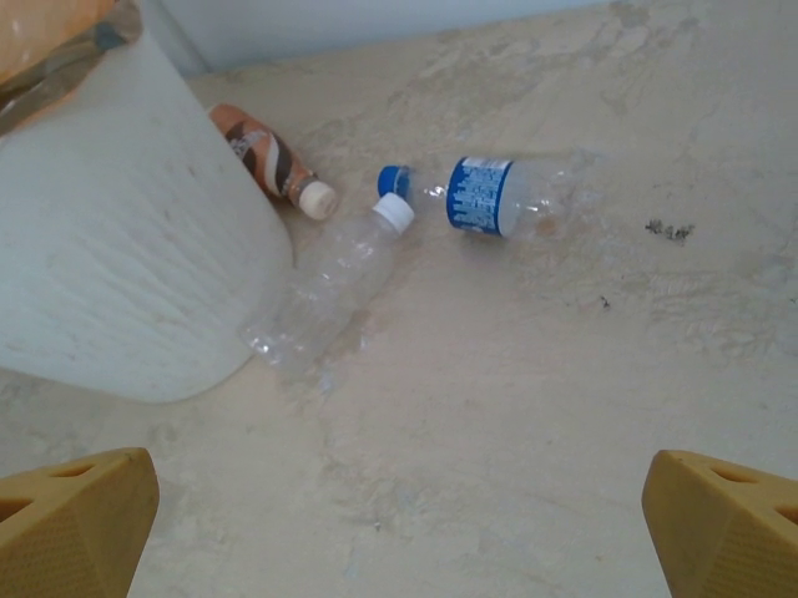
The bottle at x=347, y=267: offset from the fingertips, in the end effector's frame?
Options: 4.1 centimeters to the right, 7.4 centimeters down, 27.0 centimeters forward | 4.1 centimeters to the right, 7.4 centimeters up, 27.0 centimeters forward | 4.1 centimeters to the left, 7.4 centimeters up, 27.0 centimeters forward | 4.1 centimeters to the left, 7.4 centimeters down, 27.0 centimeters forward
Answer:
4.1 centimeters to the left, 7.4 centimeters down, 27.0 centimeters forward
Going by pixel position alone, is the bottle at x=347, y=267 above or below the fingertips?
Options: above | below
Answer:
above
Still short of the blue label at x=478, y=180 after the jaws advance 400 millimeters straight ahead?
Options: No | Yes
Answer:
No
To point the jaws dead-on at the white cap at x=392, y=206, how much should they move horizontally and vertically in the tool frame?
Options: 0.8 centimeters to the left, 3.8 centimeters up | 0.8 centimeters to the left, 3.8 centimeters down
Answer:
0.8 centimeters to the left, 3.8 centimeters down
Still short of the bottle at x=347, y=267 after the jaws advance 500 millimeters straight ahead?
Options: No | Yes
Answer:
No
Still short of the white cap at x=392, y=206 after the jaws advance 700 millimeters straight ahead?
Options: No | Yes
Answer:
No
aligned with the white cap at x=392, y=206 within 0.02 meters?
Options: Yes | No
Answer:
No
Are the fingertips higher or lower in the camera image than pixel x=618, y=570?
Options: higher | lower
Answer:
higher
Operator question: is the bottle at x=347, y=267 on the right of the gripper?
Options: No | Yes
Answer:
No
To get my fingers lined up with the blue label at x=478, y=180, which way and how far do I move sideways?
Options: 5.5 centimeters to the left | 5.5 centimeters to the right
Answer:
5.5 centimeters to the right
